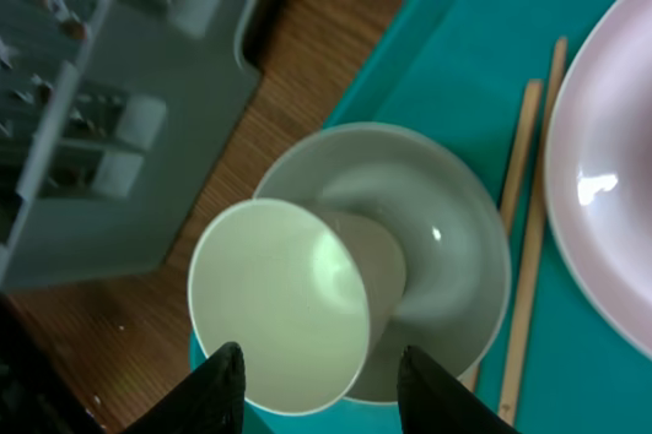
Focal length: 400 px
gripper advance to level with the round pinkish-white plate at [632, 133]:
90 millimetres
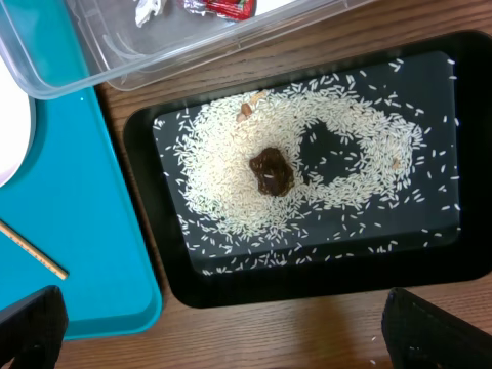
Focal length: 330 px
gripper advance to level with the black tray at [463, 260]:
160 millimetres
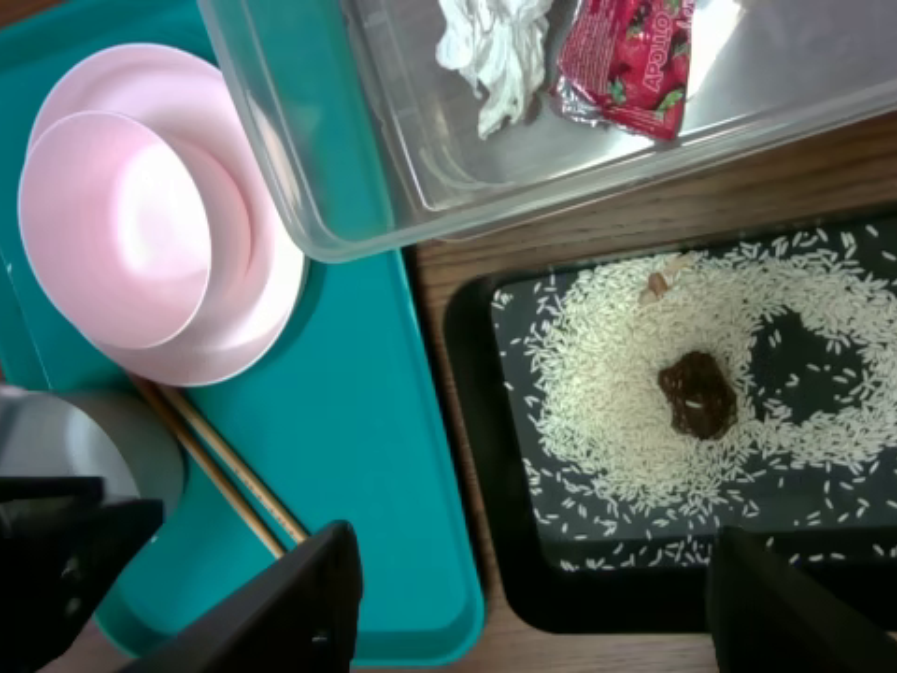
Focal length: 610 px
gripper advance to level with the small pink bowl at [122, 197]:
279 millimetres
